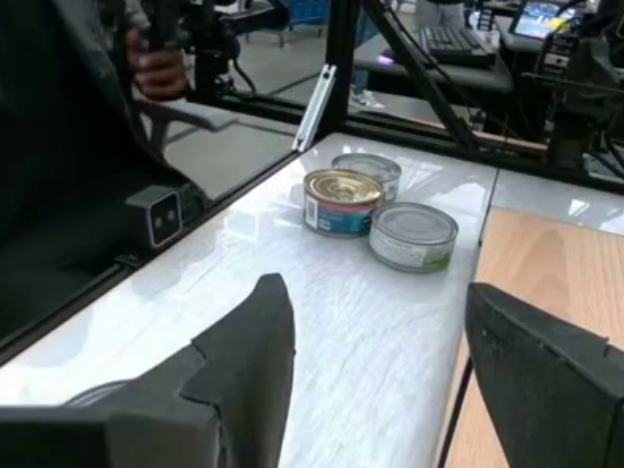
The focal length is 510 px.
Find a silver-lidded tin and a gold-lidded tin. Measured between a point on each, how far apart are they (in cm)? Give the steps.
Silver-lidded tin: at (414, 233), depth ≈ 48.6 cm
Gold-lidded tin: at (345, 193), depth ≈ 53.0 cm
Offset in the image plane ≈ 7.6 cm
Depth offset = 53.0 - 48.6 = 4.4 cm
Straight-line distance = √(offset in the image plane² + depth offset²) = √(7.6² + 4.4²) = 8.8 cm
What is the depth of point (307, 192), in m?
0.53
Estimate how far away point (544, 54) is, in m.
0.58
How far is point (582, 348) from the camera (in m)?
0.07
